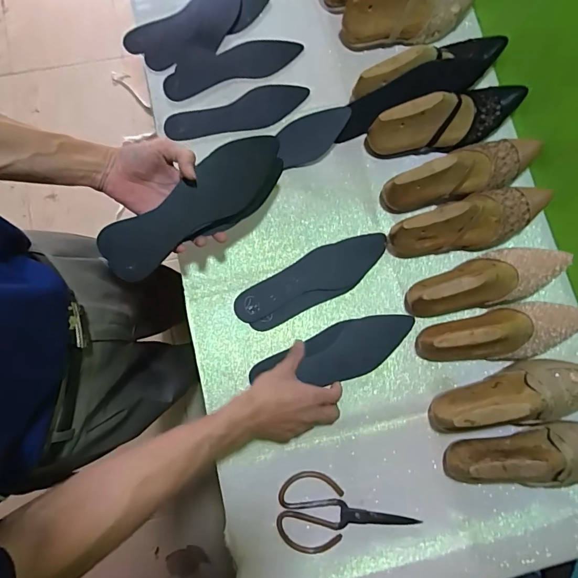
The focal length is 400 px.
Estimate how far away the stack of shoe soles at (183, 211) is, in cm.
53.9
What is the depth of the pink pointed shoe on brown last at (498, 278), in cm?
58.9
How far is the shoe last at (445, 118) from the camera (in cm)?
63.2
